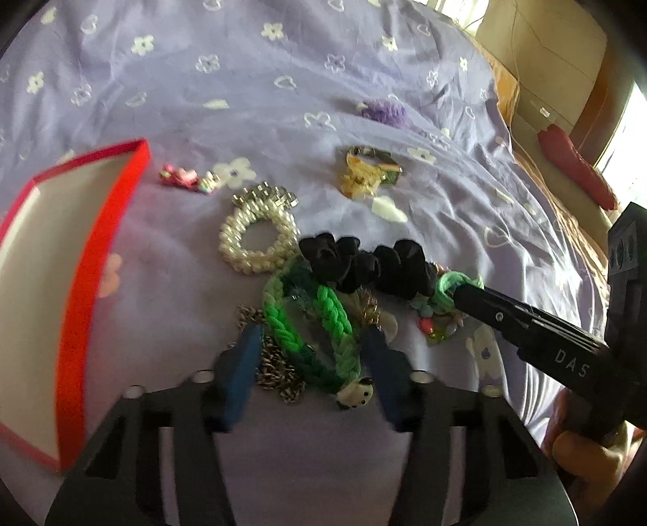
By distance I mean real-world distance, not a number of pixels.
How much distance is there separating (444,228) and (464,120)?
484 millimetres

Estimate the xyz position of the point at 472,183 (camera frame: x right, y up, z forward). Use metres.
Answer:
(0.225, 0.116, 0.284)

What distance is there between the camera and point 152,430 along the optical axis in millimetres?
55

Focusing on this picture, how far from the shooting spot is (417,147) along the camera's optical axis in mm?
306

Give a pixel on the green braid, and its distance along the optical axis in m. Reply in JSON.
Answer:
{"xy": [324, 320], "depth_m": 0.130}

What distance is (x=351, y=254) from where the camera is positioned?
0.475 ft

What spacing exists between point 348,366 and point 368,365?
0.062 ft

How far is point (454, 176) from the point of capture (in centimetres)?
27.4

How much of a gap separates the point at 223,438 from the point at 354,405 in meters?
0.067

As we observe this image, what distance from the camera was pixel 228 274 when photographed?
0.505 ft

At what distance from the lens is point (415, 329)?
0.149m

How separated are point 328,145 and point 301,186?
7.9 centimetres

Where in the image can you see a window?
(631, 134)

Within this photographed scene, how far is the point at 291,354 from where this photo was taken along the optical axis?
0.119m

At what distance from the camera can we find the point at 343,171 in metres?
0.232

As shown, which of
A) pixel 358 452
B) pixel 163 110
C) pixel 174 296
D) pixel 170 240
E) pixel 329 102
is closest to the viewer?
pixel 358 452

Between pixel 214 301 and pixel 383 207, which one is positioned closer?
pixel 214 301

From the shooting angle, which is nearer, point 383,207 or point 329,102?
point 383,207

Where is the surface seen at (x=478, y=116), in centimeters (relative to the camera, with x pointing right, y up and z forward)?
(45.8, 41.0, 47.6)
